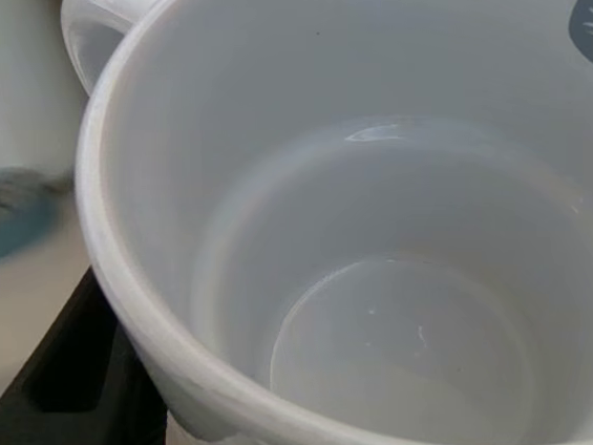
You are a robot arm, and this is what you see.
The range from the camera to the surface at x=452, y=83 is 127 millimeters.
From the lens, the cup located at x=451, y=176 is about 144 millimeters away.
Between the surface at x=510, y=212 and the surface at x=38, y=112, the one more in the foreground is the surface at x=510, y=212.
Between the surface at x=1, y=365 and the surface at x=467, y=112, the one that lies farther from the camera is the surface at x=1, y=365.
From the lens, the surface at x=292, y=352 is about 140 millimeters away.
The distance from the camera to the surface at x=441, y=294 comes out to 147 millimeters.
